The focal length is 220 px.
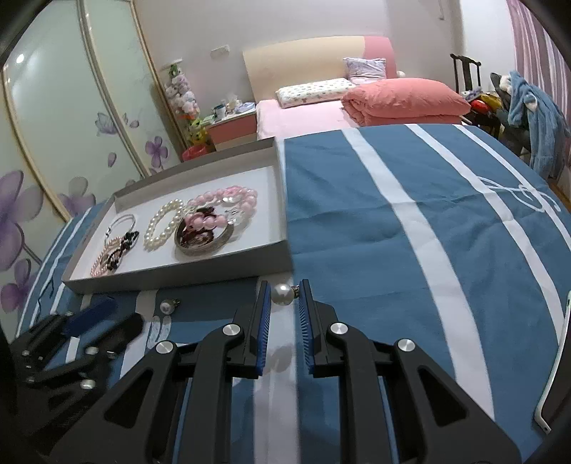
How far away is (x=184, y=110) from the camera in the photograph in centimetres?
168.1

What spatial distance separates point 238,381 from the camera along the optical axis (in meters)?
0.120

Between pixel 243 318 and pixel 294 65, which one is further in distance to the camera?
pixel 294 65

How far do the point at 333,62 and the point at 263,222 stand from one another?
2.158 m

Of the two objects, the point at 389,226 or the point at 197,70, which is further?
the point at 197,70

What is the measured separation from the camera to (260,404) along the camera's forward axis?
0.106 meters

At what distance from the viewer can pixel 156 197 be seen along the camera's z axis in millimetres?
319

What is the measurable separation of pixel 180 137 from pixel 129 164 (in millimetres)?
930

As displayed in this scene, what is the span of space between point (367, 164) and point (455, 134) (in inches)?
9.55

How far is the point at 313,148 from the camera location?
31.7 cm

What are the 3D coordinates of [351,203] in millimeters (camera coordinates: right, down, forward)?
(67, -28, 214)

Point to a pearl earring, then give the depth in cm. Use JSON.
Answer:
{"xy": [282, 294], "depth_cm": 12.0}

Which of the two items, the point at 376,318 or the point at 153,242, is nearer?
the point at 376,318

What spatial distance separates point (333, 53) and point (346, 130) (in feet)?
6.362

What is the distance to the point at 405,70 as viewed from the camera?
1.640 metres

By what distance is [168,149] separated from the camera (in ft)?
5.841

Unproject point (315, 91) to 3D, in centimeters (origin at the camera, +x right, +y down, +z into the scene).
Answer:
(24.2, -110.5, 148.0)

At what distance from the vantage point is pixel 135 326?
15.4 cm
